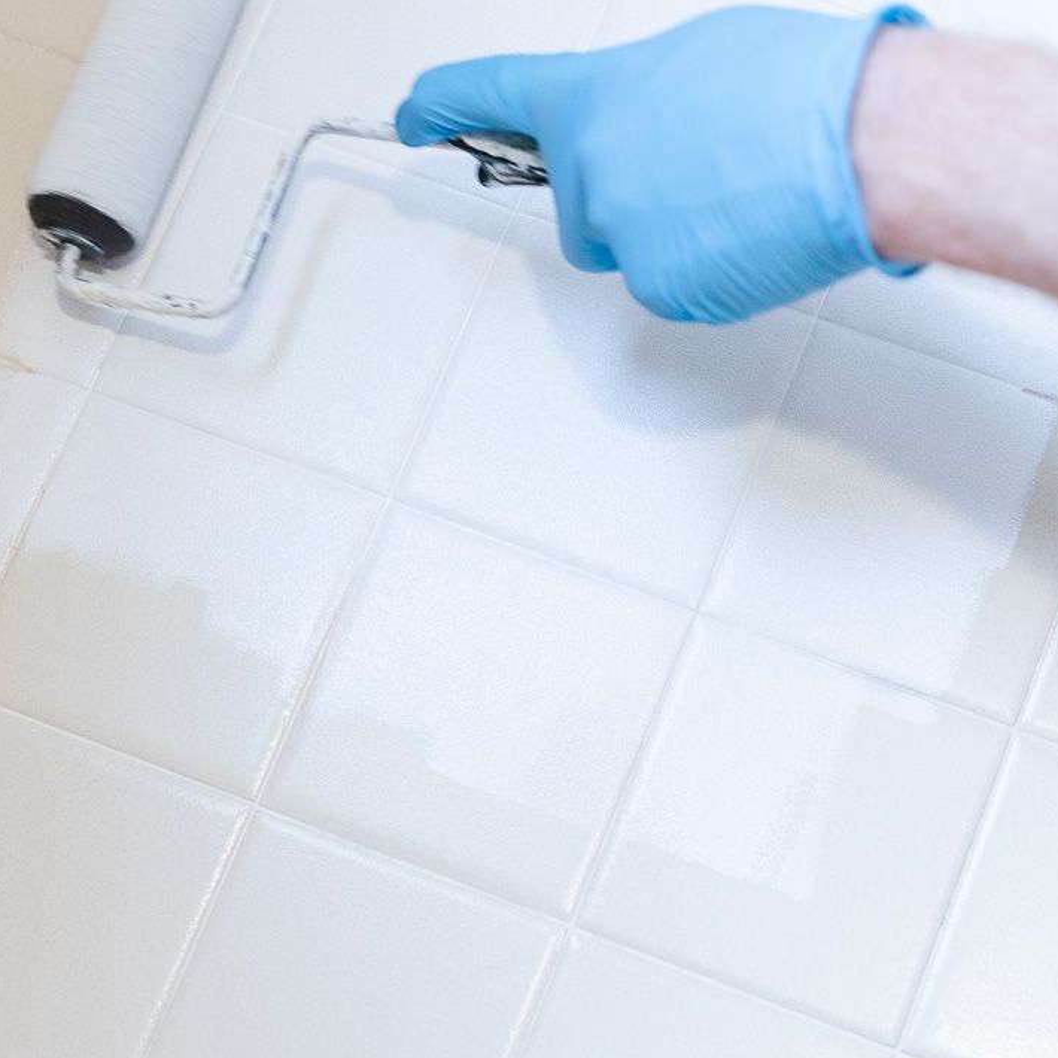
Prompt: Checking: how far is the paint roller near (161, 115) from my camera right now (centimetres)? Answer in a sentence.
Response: The paint roller near (161, 115) lies at roughly 76.5 centimetres from the camera.

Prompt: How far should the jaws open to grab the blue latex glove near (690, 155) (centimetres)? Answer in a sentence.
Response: From the image, the width of the blue latex glove near (690, 155) is estimated at 8.6 centimetres.

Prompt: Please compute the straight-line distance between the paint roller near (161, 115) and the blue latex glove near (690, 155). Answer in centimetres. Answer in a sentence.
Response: A straight line from the paint roller near (161, 115) to the blue latex glove near (690, 155) would be 18.3 centimetres long.

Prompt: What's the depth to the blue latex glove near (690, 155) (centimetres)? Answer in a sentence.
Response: From the viewpoint of this photo, the blue latex glove near (690, 155) is 68.6 centimetres away.

